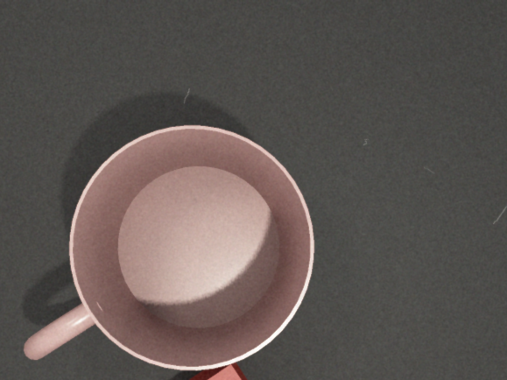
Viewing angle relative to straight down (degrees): 6°
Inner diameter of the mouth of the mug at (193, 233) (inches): 3.6 in
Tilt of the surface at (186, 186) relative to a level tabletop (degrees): 0°
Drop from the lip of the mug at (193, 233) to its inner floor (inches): 3.8 in
